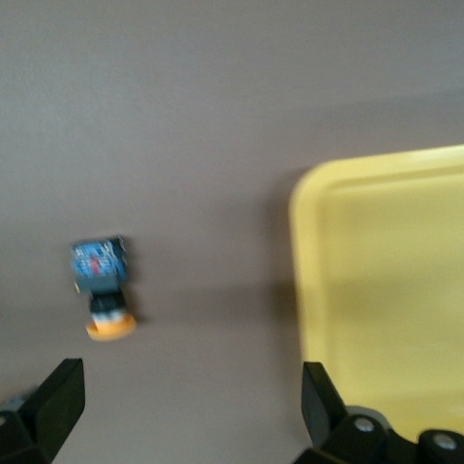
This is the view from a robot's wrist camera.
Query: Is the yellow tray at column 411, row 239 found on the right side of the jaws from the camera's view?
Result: Yes
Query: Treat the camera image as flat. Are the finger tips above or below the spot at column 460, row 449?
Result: Above
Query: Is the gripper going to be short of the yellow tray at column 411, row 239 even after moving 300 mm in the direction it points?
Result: No
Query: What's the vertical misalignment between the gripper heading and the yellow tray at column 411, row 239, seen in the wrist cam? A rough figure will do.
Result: Up by 39 mm
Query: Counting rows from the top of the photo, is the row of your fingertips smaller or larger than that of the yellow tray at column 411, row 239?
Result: Larger
